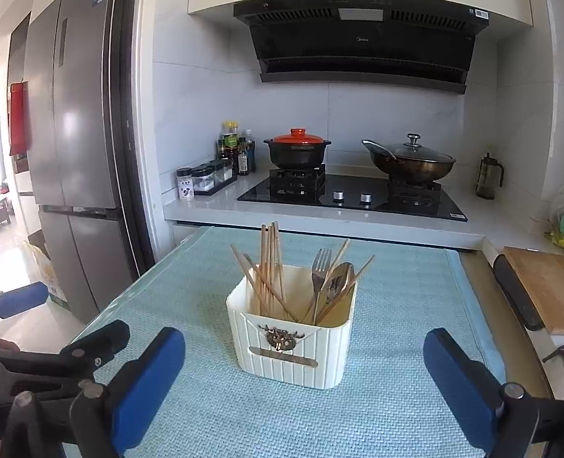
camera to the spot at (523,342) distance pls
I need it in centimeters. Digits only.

37.8

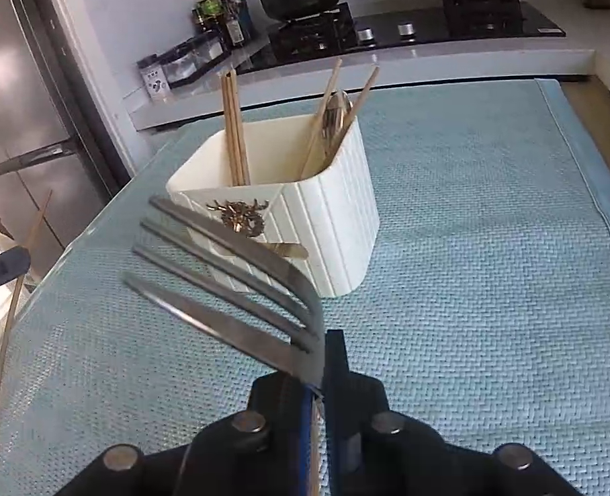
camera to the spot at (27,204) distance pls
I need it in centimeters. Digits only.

127.0

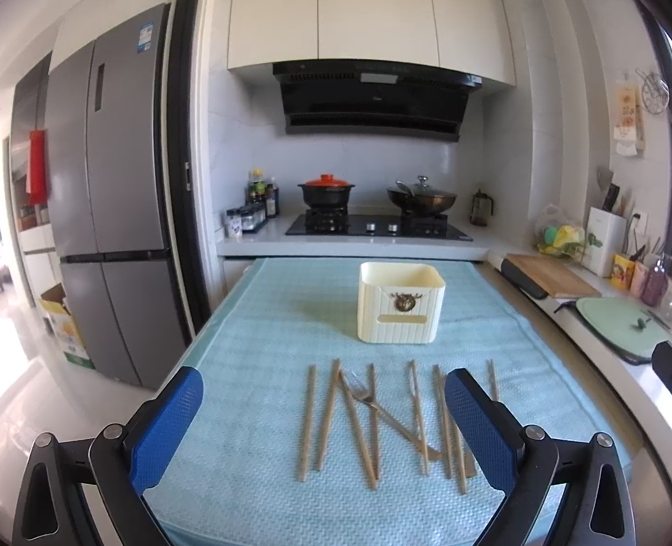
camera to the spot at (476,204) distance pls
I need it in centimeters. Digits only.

137.9

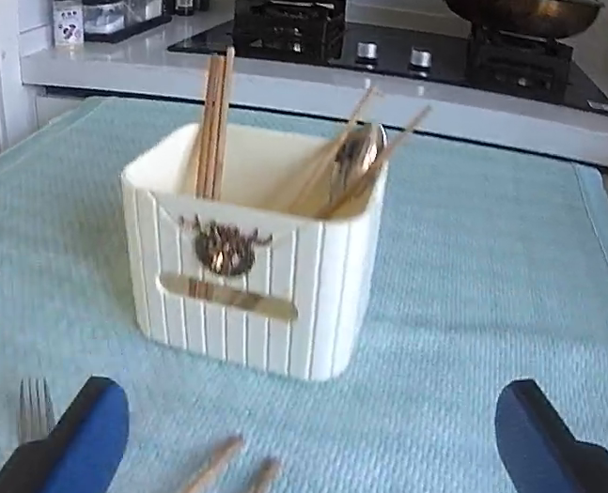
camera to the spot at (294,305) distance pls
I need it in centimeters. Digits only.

35.4

